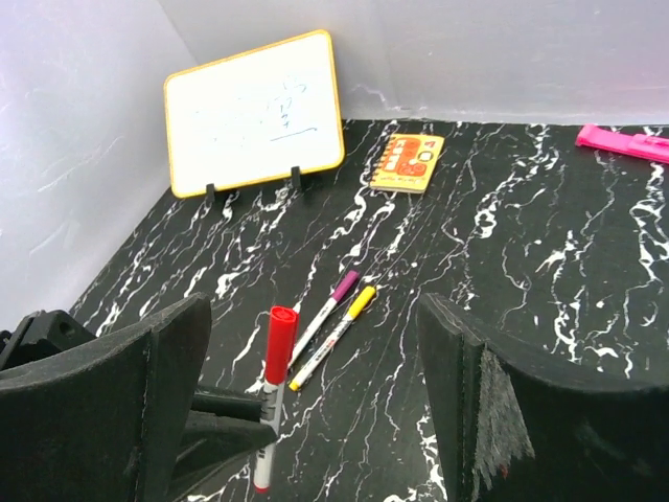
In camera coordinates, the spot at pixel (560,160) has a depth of 499 millimeters.
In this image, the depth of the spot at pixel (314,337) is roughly 468 millimeters.
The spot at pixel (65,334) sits 184 millimeters from the camera.
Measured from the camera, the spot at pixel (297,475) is 385 millimeters away.
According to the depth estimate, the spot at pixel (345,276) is 503 millimeters from the camera.
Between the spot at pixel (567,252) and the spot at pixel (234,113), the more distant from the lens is the spot at pixel (234,113).
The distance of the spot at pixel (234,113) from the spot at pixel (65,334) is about 533 millimeters.
